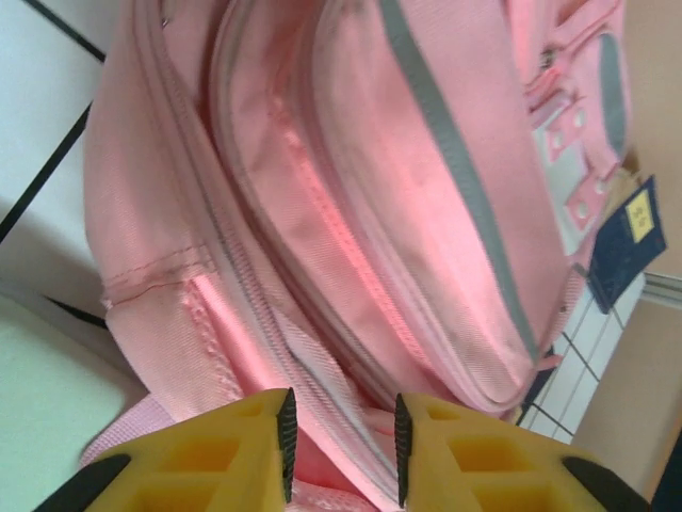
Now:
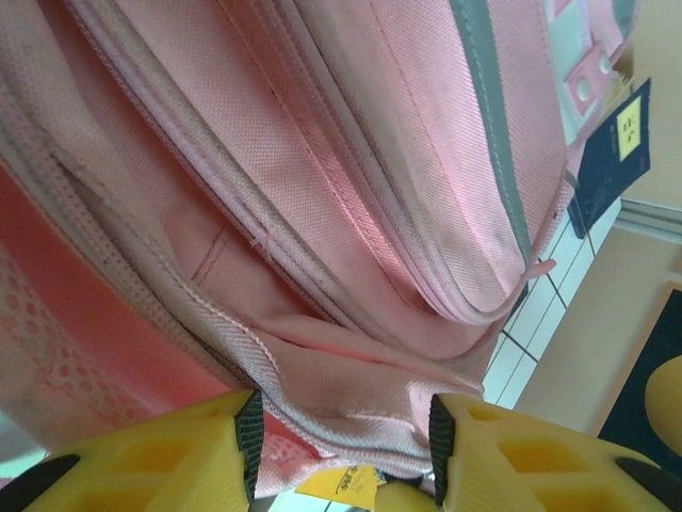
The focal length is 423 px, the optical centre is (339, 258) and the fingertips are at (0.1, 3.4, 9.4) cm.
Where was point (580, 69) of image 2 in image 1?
[577, 194]
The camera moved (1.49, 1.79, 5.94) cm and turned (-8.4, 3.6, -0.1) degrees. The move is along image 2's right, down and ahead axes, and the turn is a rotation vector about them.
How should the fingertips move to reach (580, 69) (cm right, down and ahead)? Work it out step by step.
In image 1: (577, 194)
Lens distortion: small
Without the rotation = (577, 194) rotated by (8.4, -3.6, 0.1) degrees = (550, 132)
Shift in y = 132 − 69 = 63 px
Pixels from centre = 132 − 258 = -126 px
Depth = (focal length × move down − pixels from centre × move ahead) ÷ shift = (423 × 1.79 − (-126) × 5.94) ÷ 63 = (757.17 − (-748.44)) ÷ 63 = 1505.61 ÷ 63 = 23.9 cm
Right of the camera ≈ 13.9 cm
Down from the camera ≈ -10.7 cm
Offset = (right, down, depth) − fingertips = (13.9, -10.7, 23.9) − (0.1, 3.4, 9.4) = (13.8, -14.1, 14.5) cm
If I closed now, would that point be between the fingertips? no
